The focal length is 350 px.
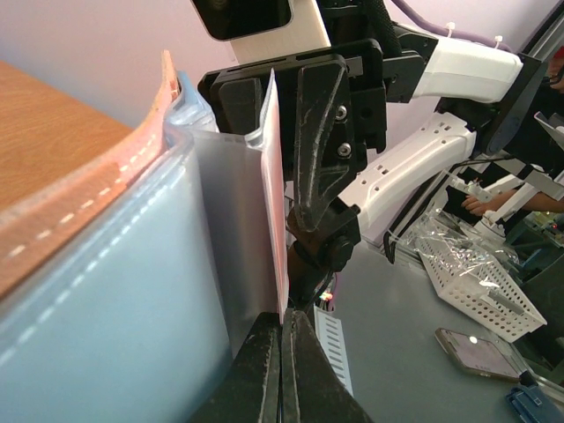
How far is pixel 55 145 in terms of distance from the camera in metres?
0.496

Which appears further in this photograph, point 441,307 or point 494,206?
point 494,206

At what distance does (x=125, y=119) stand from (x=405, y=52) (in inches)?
23.30

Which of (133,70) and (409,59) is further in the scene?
(133,70)

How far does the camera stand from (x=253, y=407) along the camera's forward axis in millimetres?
54

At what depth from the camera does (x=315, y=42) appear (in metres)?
0.176

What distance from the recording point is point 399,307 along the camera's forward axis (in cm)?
60.8

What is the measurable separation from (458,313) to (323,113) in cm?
71.4

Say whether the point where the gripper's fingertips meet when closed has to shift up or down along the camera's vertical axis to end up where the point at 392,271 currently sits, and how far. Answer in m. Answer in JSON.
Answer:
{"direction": "down", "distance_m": 0.098}

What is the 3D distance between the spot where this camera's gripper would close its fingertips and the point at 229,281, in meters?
0.021

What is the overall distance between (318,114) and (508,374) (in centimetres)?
64.7

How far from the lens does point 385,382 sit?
432 mm

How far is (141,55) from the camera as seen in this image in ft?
2.116

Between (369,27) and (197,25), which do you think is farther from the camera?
(197,25)

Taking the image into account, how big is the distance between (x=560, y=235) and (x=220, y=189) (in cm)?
417.5

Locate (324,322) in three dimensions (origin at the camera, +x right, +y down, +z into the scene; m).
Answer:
(0.062, 0.154, 0.469)

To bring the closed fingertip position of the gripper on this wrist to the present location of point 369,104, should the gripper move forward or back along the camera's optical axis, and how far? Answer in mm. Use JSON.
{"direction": "forward", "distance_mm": 96}

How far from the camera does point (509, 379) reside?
0.570 meters

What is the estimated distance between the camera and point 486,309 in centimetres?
68.9

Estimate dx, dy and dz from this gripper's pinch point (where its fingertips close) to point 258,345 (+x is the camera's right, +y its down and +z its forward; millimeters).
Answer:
(-5, -4, -22)

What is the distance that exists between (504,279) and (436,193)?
1.024 ft

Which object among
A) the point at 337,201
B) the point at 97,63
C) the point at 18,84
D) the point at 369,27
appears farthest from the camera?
the point at 97,63

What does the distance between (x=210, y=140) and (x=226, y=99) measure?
0.299 feet

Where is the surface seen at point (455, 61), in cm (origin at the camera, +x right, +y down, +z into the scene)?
(16.4, -13.8, 31.9)

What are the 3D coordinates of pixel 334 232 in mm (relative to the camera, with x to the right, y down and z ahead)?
(64, 27, 402)

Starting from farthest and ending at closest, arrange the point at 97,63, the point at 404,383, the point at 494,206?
the point at 494,206 → the point at 97,63 → the point at 404,383

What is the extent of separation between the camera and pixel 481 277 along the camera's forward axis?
0.670m
